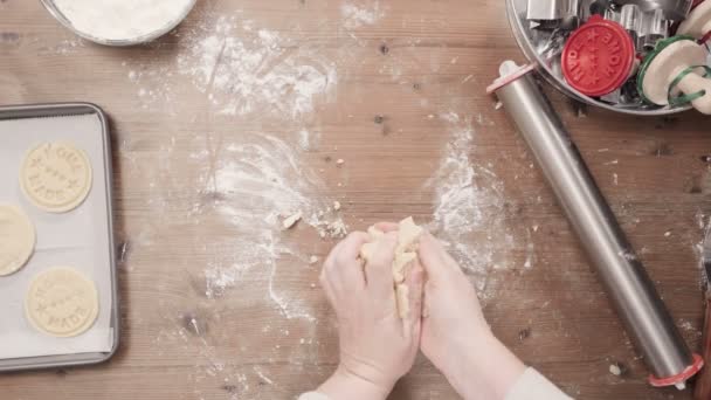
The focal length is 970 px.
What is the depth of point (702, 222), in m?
1.12
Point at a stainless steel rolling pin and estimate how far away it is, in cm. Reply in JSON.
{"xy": [598, 229], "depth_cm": 106.9}
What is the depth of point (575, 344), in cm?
110.6
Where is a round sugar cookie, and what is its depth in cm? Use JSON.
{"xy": [56, 177], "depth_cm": 106.4}
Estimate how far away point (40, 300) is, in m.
1.06
